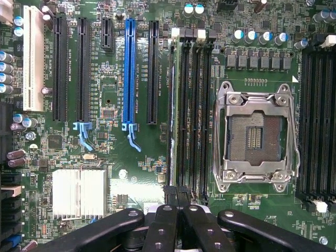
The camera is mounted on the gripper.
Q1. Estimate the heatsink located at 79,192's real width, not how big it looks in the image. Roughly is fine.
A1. 4cm

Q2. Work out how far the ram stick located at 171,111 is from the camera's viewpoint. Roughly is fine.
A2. 19cm

